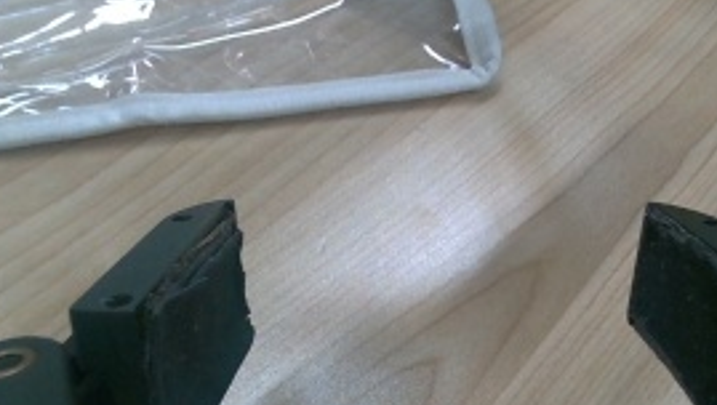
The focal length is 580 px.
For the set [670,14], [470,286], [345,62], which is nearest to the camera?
[470,286]

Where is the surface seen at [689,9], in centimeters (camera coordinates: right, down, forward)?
(12.5, -7.3, 21.4)

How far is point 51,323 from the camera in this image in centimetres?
13.9

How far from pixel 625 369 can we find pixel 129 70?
0.16 meters

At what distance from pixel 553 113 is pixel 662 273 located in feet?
0.31

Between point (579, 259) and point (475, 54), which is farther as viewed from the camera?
point (475, 54)

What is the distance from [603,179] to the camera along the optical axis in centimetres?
16.7

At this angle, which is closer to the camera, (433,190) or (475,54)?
(433,190)

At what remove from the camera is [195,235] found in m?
0.09

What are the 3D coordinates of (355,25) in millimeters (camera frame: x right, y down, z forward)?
(0, -58, 197)

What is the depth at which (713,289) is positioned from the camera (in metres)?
0.08

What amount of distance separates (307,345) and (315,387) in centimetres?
1.1

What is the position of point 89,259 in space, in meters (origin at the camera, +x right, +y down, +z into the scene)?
(-0.067, 0.015, 0.149)

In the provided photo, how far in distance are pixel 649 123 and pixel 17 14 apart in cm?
20.4

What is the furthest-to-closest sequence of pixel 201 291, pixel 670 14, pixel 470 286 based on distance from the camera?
1. pixel 670 14
2. pixel 470 286
3. pixel 201 291

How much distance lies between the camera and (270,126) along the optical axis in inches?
6.90

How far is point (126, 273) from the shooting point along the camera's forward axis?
0.08 meters

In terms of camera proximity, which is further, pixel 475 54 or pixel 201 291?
pixel 475 54

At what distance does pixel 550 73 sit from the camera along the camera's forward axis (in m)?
0.19

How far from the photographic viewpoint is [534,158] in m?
0.17

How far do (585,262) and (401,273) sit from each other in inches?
1.98

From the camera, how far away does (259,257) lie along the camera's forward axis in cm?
15.0

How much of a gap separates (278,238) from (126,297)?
0.08 meters
